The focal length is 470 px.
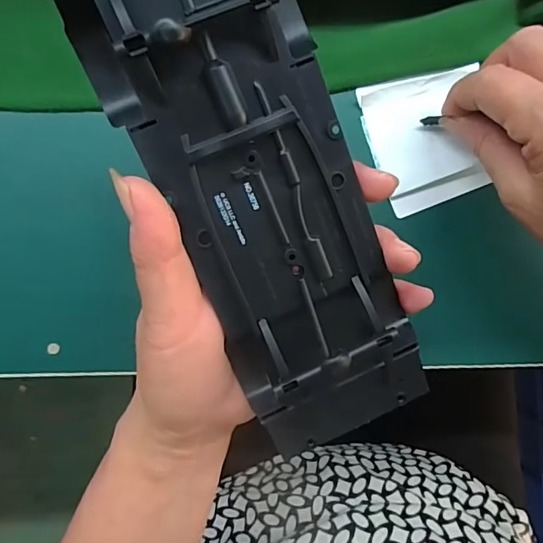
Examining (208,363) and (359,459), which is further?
(359,459)

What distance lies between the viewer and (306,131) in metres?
0.16

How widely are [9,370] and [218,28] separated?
209 mm

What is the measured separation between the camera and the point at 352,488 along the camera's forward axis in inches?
13.68

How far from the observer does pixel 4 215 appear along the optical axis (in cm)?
25.2

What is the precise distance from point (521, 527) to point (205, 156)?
0.37 meters

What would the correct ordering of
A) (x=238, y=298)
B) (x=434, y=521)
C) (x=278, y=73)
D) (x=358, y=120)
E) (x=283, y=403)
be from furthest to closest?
(x=434, y=521) > (x=358, y=120) > (x=283, y=403) > (x=238, y=298) > (x=278, y=73)

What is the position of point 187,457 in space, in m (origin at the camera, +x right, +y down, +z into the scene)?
(-0.037, 0.081, 0.217)

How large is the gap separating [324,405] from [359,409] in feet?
0.06

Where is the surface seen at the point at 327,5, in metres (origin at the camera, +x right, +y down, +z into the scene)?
(0.028, -0.134, 0.222)

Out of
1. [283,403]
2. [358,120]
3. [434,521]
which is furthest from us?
[434,521]

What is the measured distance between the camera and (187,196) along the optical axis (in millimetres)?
161

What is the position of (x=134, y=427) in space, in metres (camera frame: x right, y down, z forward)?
(-0.059, 0.067, 0.214)

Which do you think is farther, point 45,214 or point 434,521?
point 434,521

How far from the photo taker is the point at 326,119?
0.531 ft

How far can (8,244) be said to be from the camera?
253 mm

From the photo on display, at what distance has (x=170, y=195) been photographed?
0.16m

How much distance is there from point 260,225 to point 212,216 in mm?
18

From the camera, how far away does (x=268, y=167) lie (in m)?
0.16

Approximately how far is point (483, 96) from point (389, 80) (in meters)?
0.06

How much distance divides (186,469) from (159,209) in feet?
0.42

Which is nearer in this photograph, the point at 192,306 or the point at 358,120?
the point at 192,306

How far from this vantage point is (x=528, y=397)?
2.595 feet
